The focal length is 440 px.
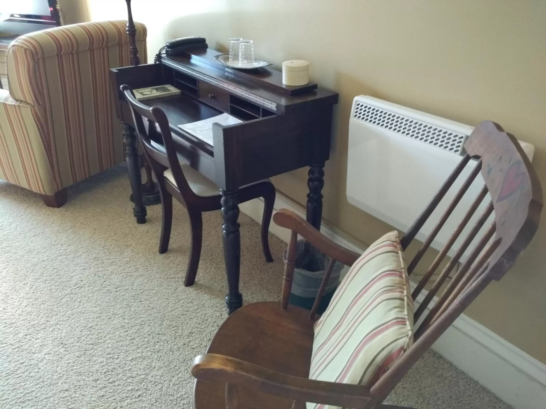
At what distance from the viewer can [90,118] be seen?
2.49 metres

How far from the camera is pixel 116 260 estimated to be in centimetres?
209

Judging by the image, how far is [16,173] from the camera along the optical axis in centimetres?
246

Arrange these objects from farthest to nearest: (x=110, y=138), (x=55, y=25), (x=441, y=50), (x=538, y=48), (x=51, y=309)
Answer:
(x=55, y=25) > (x=110, y=138) > (x=51, y=309) > (x=441, y=50) > (x=538, y=48)

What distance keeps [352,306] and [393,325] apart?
0.18 meters

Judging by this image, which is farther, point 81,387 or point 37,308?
point 37,308

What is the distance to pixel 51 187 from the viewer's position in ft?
7.91

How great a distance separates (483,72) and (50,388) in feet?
5.51

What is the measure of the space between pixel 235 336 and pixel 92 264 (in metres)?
1.17

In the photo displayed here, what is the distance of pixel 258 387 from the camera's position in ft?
2.58

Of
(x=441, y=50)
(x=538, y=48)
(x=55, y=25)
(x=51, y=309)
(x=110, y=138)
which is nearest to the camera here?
(x=538, y=48)

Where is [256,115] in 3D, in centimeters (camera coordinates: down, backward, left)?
(-35, -173, 6)

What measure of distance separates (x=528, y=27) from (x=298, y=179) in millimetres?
1147

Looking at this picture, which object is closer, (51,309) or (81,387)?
(81,387)

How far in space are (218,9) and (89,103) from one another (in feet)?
3.01

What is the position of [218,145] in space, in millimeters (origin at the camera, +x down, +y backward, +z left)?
(-189, -1408, 177)

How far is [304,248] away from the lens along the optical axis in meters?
1.74

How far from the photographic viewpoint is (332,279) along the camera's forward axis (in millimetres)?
1552

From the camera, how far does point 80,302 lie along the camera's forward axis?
1.83m

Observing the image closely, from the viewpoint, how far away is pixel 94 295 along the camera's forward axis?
1868mm

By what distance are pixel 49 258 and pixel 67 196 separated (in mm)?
623

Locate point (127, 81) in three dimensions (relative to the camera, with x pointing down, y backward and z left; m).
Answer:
(-0.60, -2.12, 0.70)

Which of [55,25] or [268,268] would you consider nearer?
[268,268]
